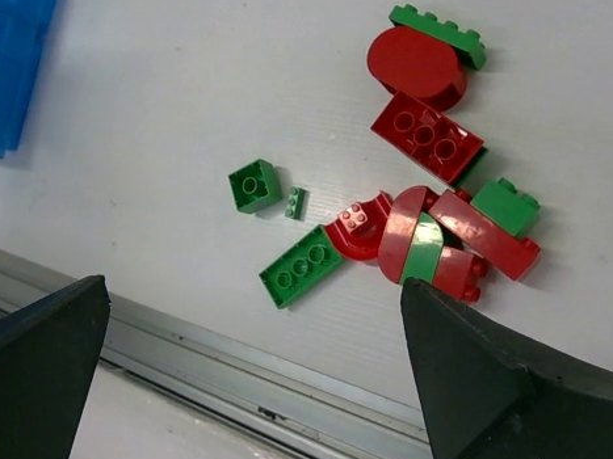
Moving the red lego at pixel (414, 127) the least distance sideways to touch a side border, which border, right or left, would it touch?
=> right
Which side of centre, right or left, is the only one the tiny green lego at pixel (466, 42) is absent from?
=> left
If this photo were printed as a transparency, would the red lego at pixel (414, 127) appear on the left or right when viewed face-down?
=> left
